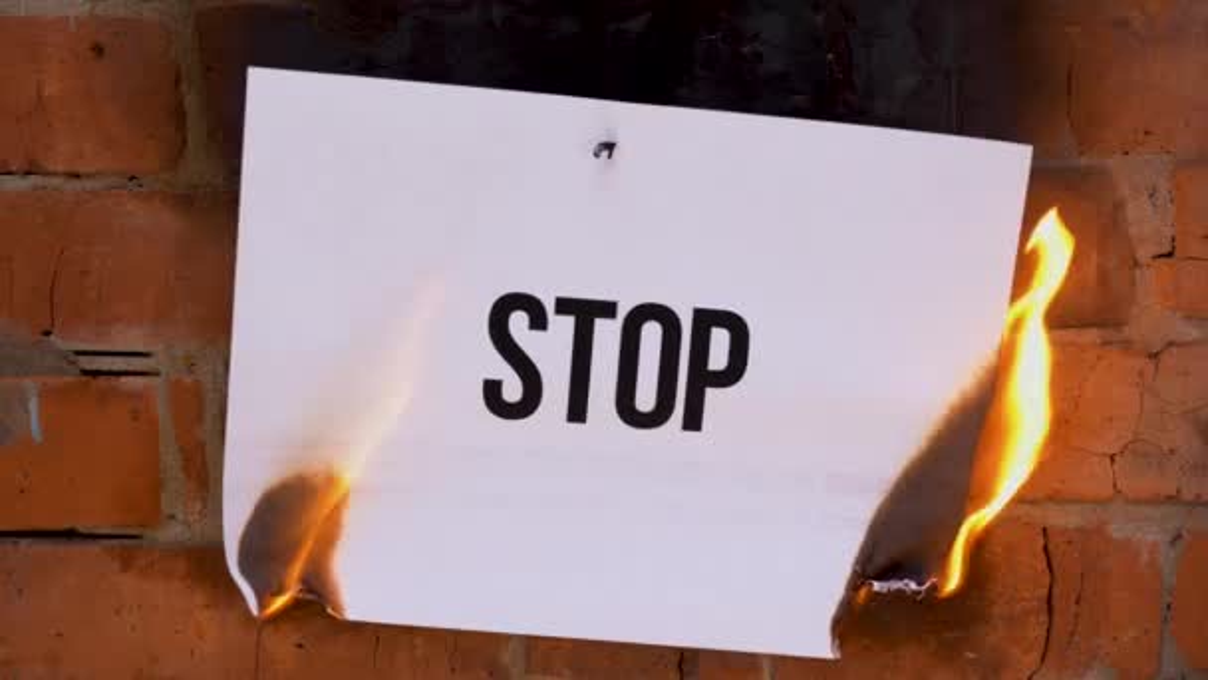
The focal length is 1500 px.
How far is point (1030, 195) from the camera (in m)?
0.582
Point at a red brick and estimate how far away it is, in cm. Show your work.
Pixel: (1093, 247)
Endpoints: (1067, 170), (1101, 325)
Apparent size = sqrt((1101 - 1067)^2 + (325 - 170)^2) = 159 px
True size: about 6.2 cm
Depth = focal length * true size / apparent size = 1500 * 6.2 / 159 = 58.5 cm
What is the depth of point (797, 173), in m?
0.566
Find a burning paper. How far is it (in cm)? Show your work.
Pixel: (593, 356)
Endpoints: (235, 380), (998, 333)
Apparent size = sqrt((998 - 235)^2 + (380 - 333)^2) = 764 px
True size: about 29.1 cm
Depth = focal length * true size / apparent size = 1500 * 29.1 / 764 = 57.1 cm
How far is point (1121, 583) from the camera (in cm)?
59.9
